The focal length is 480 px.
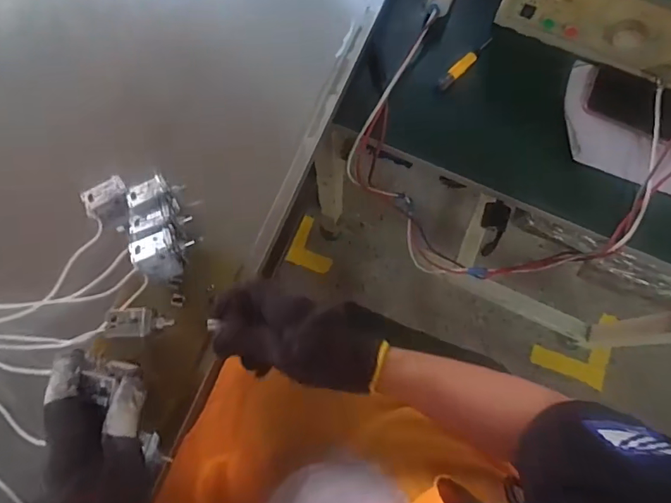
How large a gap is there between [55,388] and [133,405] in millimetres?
61

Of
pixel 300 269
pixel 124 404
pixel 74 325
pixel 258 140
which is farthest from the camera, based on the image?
pixel 300 269

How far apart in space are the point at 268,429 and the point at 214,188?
1.200 ft

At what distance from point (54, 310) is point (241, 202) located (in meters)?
0.338

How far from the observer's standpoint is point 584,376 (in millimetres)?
1297

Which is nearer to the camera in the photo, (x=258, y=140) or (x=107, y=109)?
(x=107, y=109)

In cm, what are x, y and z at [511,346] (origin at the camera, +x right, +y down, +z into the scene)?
(47.4, 24.8, 131.0)

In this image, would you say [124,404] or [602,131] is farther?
[602,131]

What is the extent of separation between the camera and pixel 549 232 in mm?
687

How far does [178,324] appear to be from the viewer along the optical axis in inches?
18.71

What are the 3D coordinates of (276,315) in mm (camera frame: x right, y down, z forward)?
(-49, 51, 415)

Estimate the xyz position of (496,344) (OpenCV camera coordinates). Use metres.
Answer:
(0.435, 0.242, 1.313)

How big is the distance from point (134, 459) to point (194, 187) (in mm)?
454

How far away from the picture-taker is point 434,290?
50.84 inches

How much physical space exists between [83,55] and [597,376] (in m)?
1.366

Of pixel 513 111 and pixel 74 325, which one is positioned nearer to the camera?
pixel 74 325

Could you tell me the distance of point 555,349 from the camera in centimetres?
128.4

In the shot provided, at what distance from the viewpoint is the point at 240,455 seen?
2.129 ft

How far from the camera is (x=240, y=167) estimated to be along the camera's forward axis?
78.3cm

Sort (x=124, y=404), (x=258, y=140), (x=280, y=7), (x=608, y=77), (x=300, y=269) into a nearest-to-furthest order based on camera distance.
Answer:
(x=124, y=404) < (x=608, y=77) < (x=280, y=7) < (x=258, y=140) < (x=300, y=269)

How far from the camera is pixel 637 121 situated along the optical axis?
0.564 metres

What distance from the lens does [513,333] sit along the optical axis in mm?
1305

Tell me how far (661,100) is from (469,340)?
2.857ft
